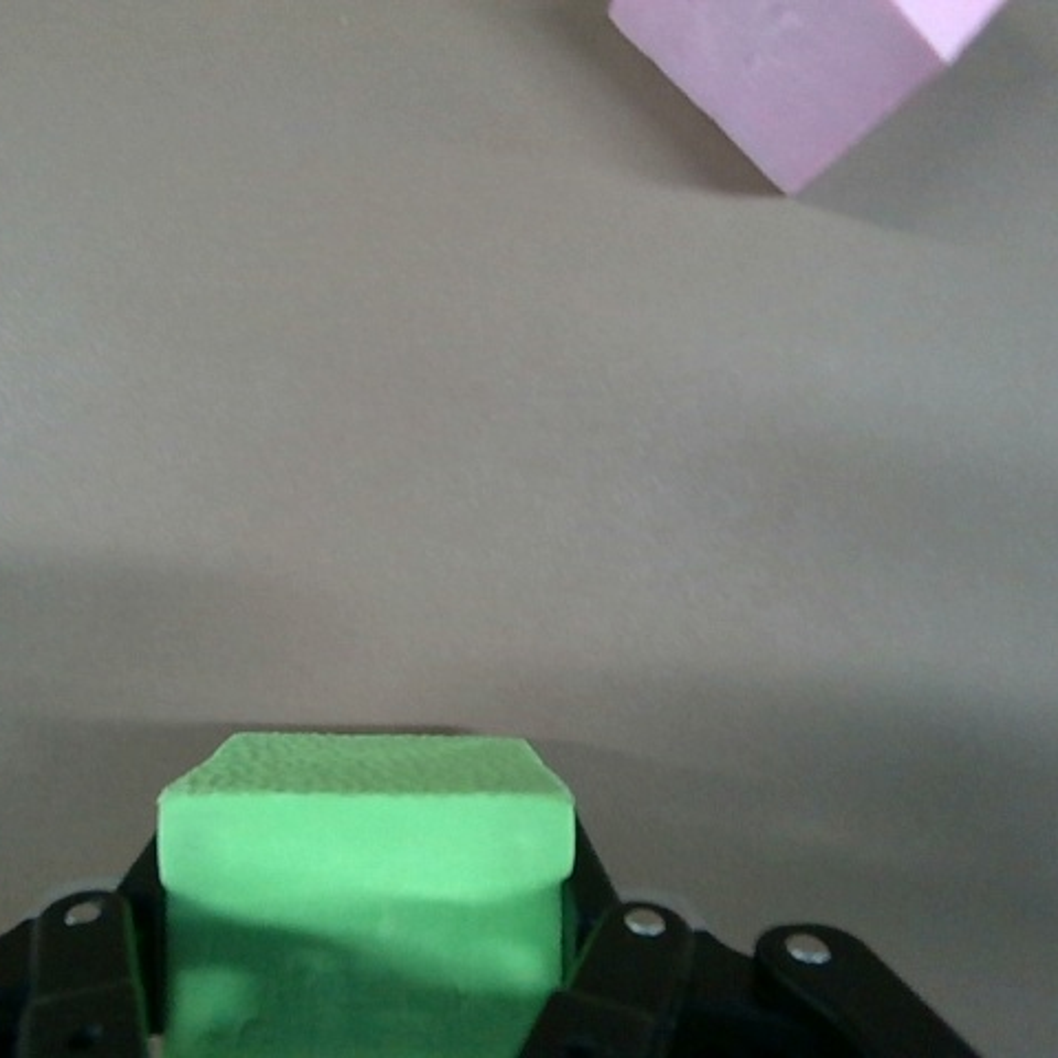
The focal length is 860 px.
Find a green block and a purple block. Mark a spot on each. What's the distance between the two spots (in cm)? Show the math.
Green block: at (364, 882), depth ~ 11.9 cm
Purple block: at (794, 78), depth ~ 18.1 cm
Difference across the image ~ 17.0 cm
Depth difference = 18.1 - 11.9 = 6.2 cm
Total distance = sqrt(difference across the image**2 + depth difference**2) = sqrt(17.0**2 + 6.2**2) = 18.1 cm
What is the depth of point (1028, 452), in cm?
21.3
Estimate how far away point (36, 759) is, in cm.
19.1
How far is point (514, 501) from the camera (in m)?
0.202
